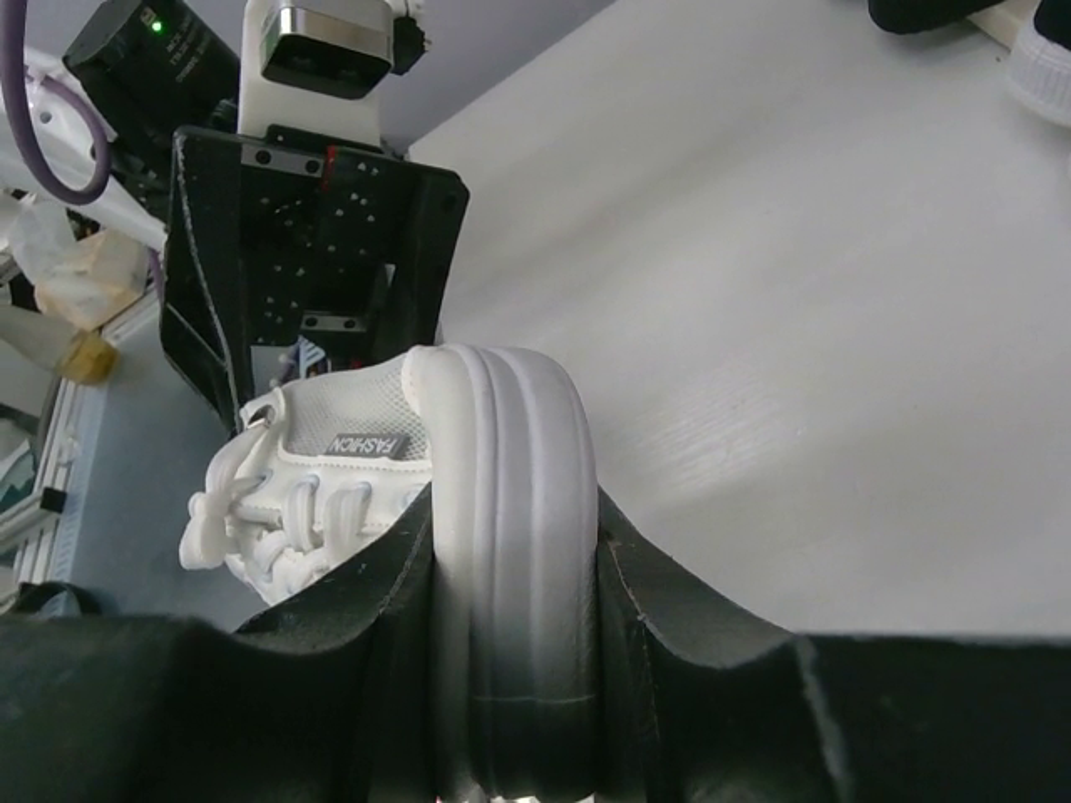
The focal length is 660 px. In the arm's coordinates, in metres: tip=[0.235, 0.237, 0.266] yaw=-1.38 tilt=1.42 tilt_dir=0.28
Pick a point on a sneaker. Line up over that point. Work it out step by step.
Sneaker: pixel (1040, 66)
Where the gripper would land: (519, 495)
Gap right in the picture: about 0.204 m
Gap up in the picture: about 0.259 m
Picture right, in the arm's axes = (cos(yaw), sin(yaw)) = (cos(-1.38), sin(-1.38)) = (0.190, -0.982)
Picture up, in the arm's axes = (-sin(yaw), cos(yaw)) = (0.982, 0.190)
Move = gap right * picture right + gap up * picture up = 0.204 * (0.190, -0.982) + 0.259 * (0.982, 0.190) = (0.293, -0.151) m
Goal = tip + move = (0.235, 0.237) + (0.293, -0.151) = (0.528, 0.086) m
Length of the move = sqrt(0.293^2 + (-0.151)^2) = 0.330 m
Lined up already (within 0.02 m)? 0.330 >= 0.02, so no
